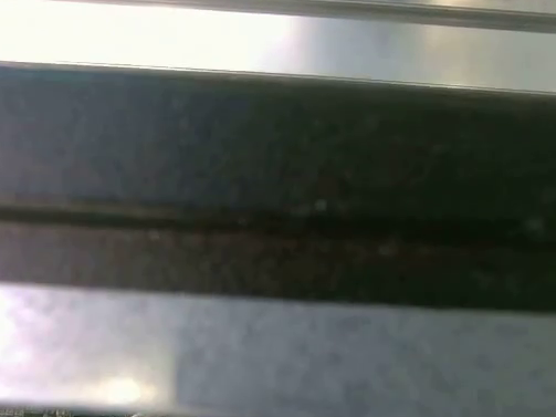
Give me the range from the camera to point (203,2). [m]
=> 0.212m
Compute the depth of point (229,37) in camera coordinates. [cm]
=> 21.1cm
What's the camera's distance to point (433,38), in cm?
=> 21.1cm
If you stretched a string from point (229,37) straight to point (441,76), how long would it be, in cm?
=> 10.3cm
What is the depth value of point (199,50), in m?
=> 0.210m
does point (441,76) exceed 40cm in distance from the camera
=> nope
